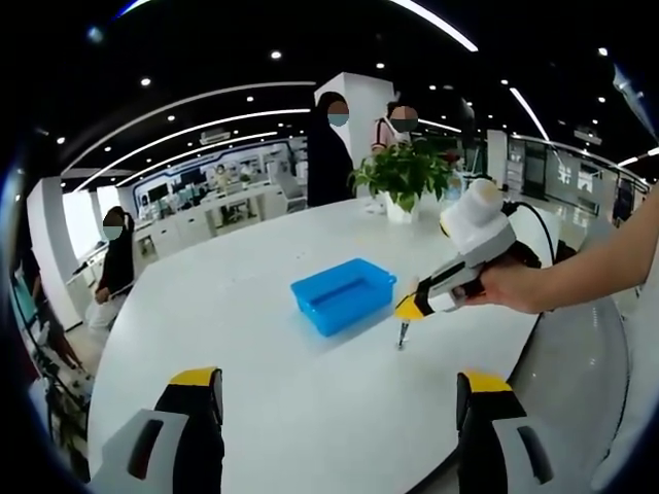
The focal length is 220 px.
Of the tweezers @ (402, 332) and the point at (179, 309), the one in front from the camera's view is the tweezers @ (402, 332).
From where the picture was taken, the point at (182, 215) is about 203.5 centimeters away.
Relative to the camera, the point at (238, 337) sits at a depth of 36.4 centimeters.
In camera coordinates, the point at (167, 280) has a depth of 60.2 centimeters.
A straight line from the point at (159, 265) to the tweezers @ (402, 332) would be 104.4 centimeters long.
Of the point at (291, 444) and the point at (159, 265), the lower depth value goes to the point at (291, 444).
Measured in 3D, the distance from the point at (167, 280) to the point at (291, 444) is 72.3 centimeters.
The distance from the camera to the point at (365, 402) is 24.0 centimeters.
